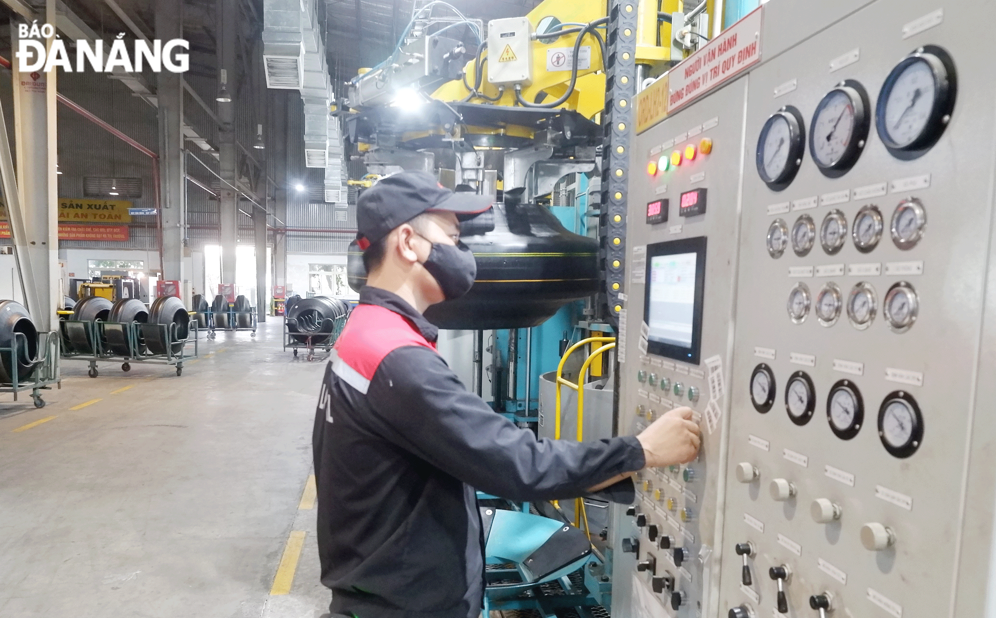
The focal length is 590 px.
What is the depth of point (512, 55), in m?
3.121
